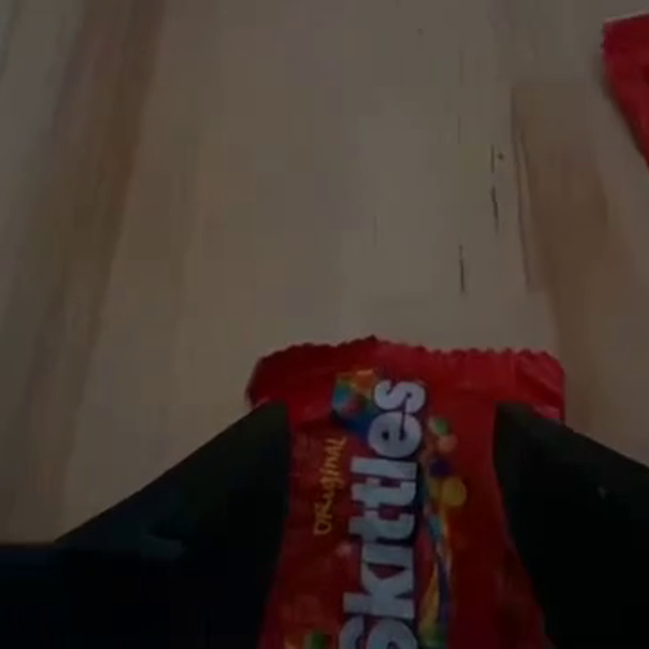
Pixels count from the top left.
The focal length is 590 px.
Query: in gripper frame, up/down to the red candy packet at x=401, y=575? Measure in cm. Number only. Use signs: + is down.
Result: +2.5
